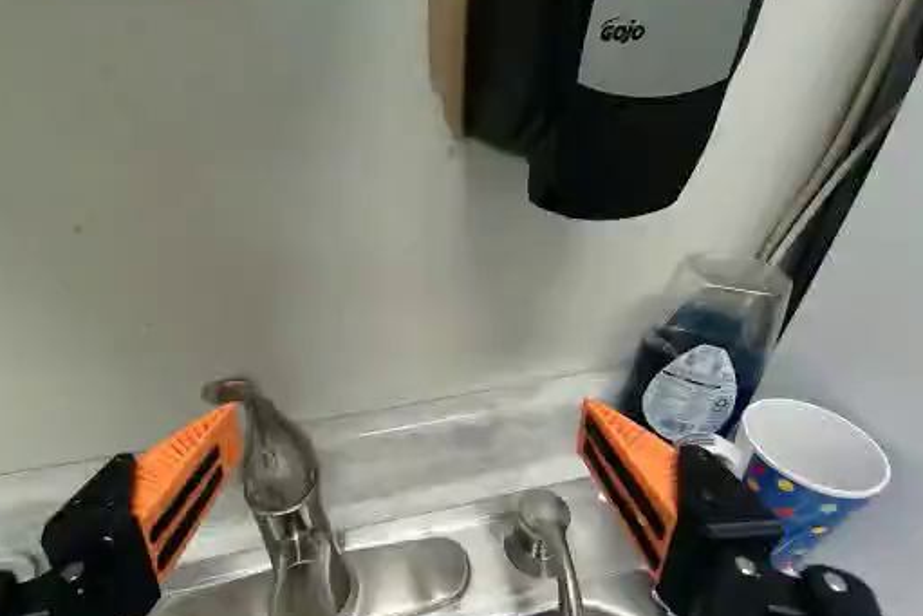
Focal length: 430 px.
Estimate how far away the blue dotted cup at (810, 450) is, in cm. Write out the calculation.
Actual size ≈ 9.0 cm
Edges: (794, 400), (836, 527)
Size in pixels = √((836 − 794)² + (527 − 400)²) = 134 px
Depth = focal length × actual size / size in pixels = 430 × 9.0 / 134 = 28.9 cm
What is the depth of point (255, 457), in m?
0.249
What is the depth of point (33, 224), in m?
0.254
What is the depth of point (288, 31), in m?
0.228
